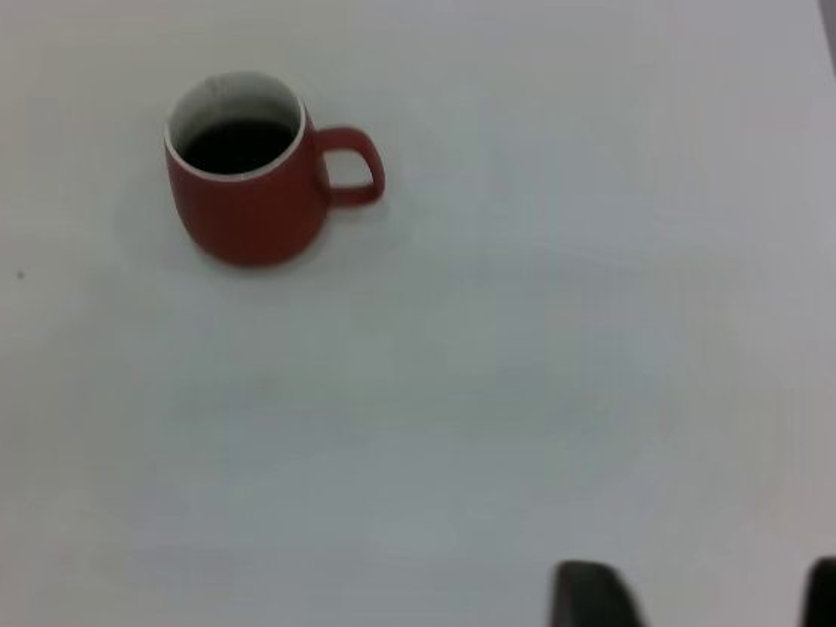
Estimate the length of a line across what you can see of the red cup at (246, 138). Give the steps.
Physical size ≈ 11.2 cm
Endpoints: (206, 79), (315, 238)
Size in the image = √((315 - 206)² + (238 - 79)²) = 193 px
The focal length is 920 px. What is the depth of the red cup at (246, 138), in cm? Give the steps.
Distance from the camera = focal length · physical size / size in the image = 920 · 11.2 / 193 = 53.4 cm
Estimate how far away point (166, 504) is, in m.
0.513
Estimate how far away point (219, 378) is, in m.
0.547
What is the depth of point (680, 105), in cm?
62.8
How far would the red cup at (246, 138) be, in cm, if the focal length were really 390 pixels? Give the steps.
Distance from the camera = focal length · physical size / size in the image = 390 · 11.2 / 193 = 22.6 cm
